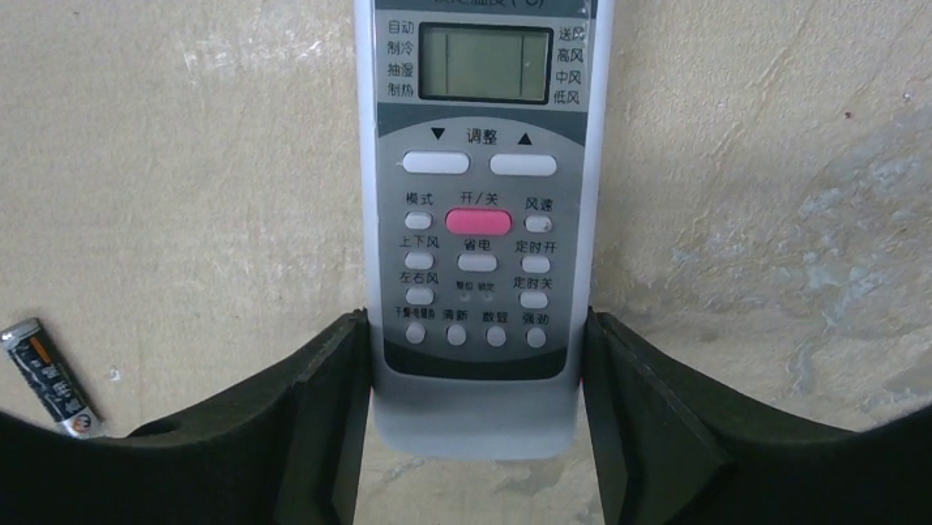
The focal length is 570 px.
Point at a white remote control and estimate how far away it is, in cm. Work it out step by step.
Location: (484, 159)
Edge pixels: (362, 179), (598, 179)
Size in the image = 598 - 362 = 236 px
Physical size ≈ 5.2 cm
Depth = focal length × physical size / size in the image = 570 × 5.2 / 236 = 12.6 cm
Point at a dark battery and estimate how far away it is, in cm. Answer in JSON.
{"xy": [50, 378], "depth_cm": 17.2}
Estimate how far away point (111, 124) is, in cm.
15.4
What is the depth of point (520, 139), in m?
0.122
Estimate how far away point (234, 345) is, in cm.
17.3
